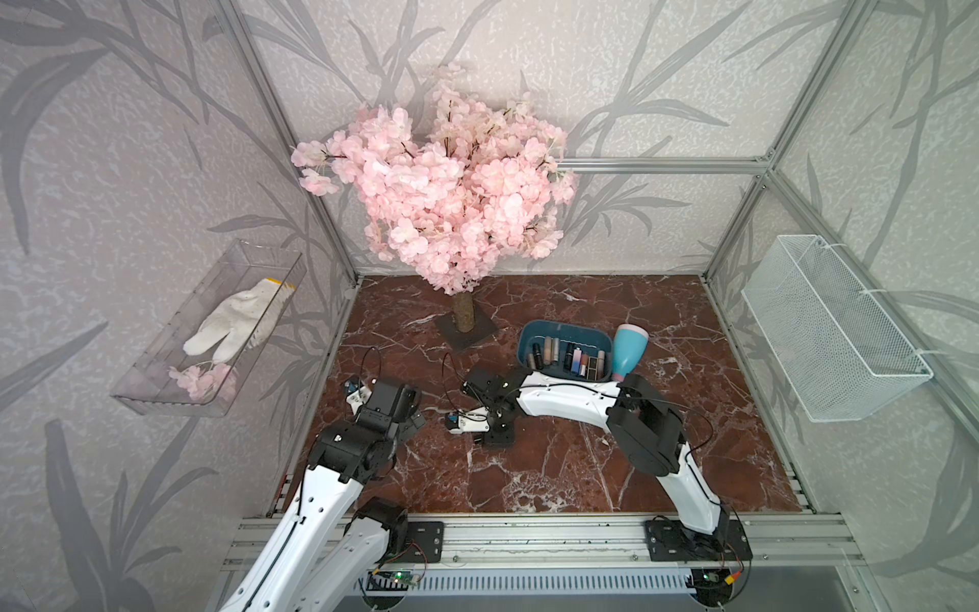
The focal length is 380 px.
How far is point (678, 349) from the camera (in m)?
1.06
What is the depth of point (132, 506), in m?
0.56
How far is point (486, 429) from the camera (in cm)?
79.7
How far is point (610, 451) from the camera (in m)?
0.87
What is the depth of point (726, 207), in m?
1.08
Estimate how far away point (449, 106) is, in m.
0.75
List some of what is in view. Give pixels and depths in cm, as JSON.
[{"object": "white work glove", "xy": [242, 320], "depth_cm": 68.6}, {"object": "pink cherry blossom tree", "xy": [486, 184], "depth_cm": 67.5}, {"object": "aluminium front rail", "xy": [475, 543], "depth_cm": 76.2}, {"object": "pink flower sprig", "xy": [211, 382], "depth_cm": 60.9}]
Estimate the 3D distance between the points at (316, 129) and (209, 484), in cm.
79.0
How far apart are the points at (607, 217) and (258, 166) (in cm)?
89.4
